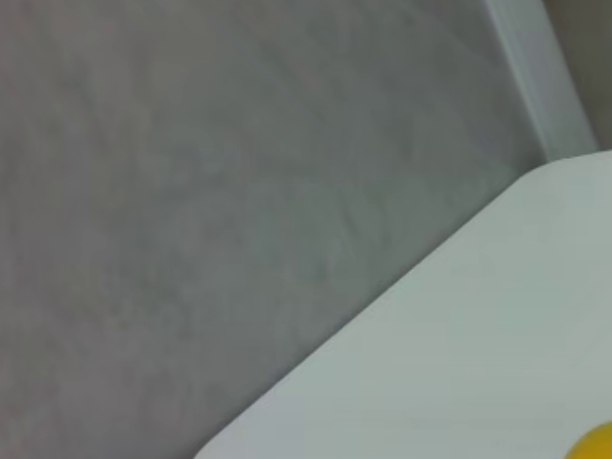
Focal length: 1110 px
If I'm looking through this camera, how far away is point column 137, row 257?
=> about 24.5 in
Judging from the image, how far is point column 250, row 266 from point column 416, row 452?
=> about 8.0 in
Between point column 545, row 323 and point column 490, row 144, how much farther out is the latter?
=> about 11.6 in
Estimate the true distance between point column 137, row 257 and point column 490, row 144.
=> about 14.8 in
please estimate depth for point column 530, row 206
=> about 31.2 in
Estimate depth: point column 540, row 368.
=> about 21.7 in
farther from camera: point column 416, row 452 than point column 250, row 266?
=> no
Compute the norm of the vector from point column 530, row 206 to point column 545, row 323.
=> about 8.1 in
